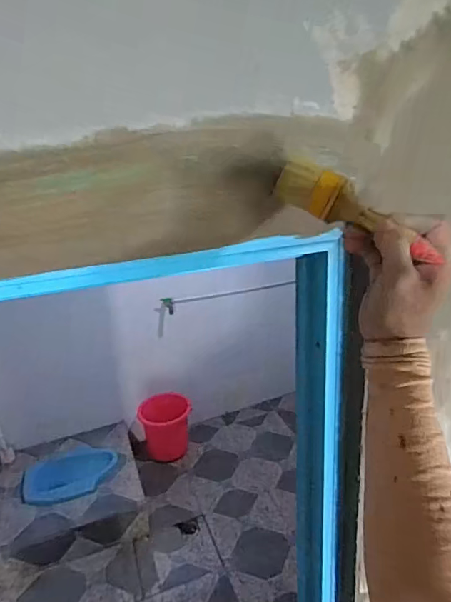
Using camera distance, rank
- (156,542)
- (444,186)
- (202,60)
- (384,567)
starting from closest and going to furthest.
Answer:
(384,567) → (202,60) → (444,186) → (156,542)

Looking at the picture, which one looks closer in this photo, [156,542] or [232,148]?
[232,148]

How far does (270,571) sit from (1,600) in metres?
1.300

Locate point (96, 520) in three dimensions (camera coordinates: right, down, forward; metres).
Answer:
(-0.706, 1.201, 2.633)

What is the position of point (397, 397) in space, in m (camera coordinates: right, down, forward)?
(0.140, 0.078, 0.365)

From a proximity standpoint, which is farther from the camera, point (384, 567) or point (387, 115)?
point (387, 115)

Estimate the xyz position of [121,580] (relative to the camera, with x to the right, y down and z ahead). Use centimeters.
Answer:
(-51.7, 139.8, 241.8)

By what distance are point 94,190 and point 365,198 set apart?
0.306 metres

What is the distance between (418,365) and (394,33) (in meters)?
0.358

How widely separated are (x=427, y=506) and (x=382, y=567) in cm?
6.1

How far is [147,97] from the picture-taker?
1.449 feet

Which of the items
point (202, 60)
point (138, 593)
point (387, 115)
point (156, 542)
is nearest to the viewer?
point (202, 60)

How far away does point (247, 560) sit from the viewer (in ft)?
7.985

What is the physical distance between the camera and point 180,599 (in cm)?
227.7

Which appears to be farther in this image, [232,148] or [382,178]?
[382,178]

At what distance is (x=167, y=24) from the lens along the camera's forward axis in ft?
1.401

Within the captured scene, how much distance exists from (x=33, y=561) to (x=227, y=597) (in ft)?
3.353

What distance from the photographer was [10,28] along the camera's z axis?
37.3 cm

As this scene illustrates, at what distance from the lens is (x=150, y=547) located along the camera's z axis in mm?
2575

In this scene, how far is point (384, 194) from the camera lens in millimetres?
521

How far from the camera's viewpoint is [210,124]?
0.429m

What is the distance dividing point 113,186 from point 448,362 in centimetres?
54.5

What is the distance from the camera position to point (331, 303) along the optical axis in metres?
0.592
